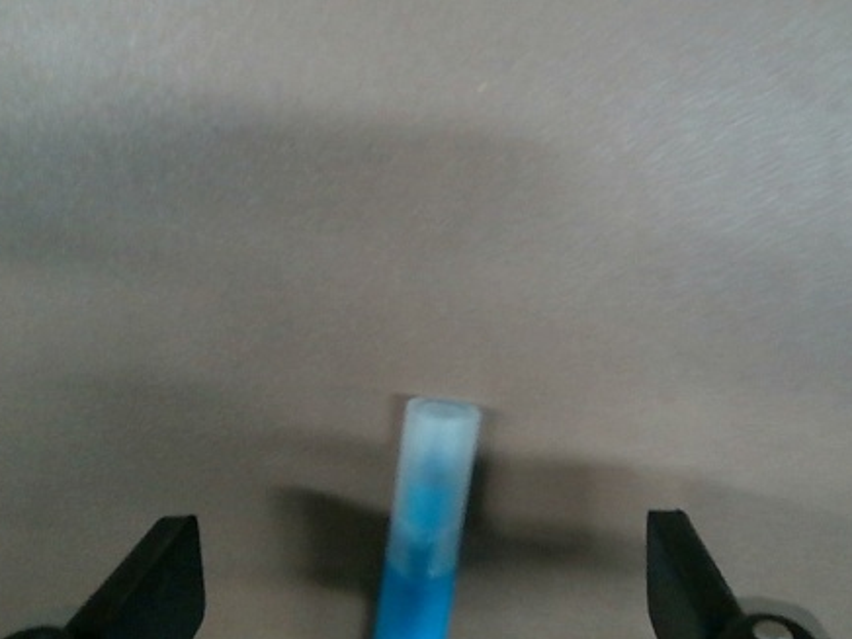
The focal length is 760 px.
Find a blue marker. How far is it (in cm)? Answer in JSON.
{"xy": [442, 428], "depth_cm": 16.0}
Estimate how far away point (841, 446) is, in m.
0.164
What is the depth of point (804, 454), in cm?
16.4
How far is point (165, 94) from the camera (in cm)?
15.9
